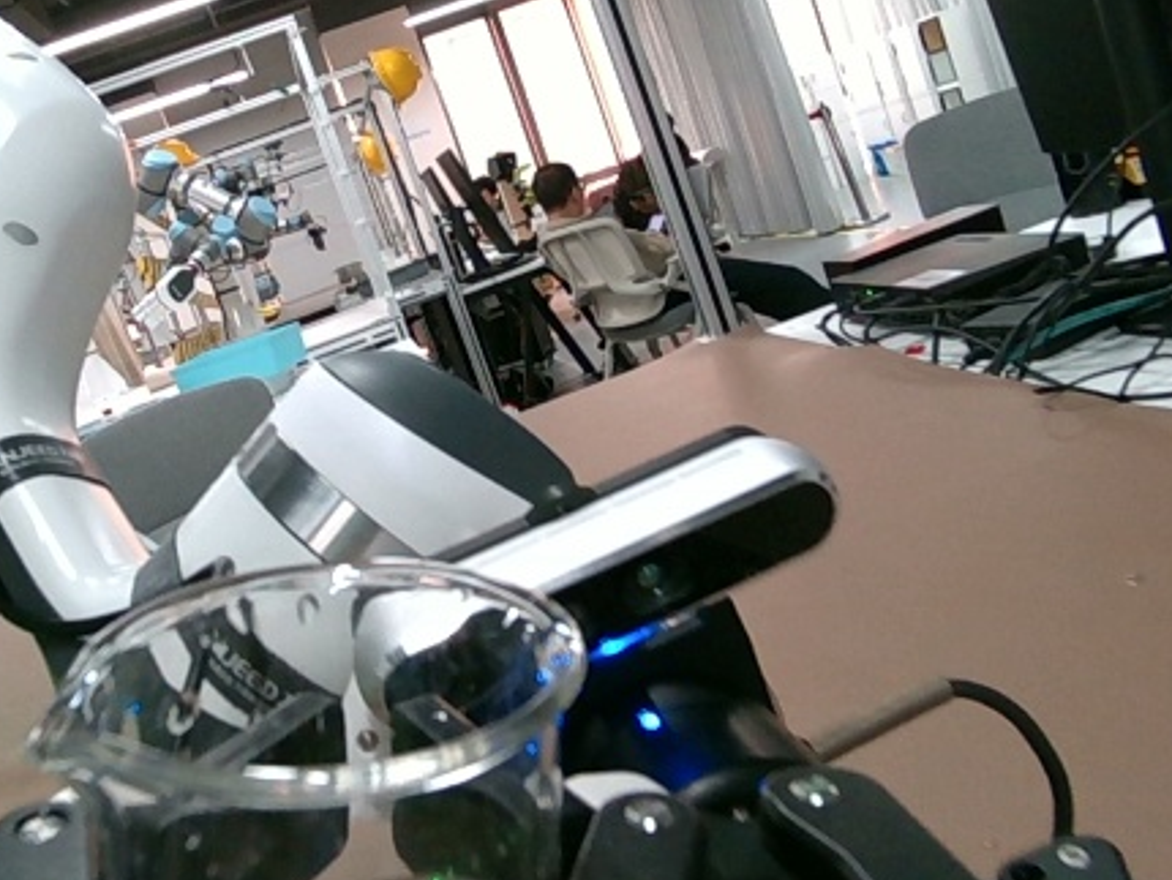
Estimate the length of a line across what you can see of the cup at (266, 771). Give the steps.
Real size ~ 5.0 cm
Opposite edges: (55, 771), (557, 771)
Apparent size = 557 - 55 = 502 px
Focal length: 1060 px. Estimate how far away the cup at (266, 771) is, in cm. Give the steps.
Depth = focal length * real size / apparent size = 1060 * 5.0 / 502 = 10.6 cm
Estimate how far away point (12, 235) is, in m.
0.367
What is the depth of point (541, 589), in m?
0.181
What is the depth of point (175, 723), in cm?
12.3
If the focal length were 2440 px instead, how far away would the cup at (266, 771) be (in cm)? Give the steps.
Depth = focal length * real size / apparent size = 2440 * 5.0 / 502 = 24.3 cm
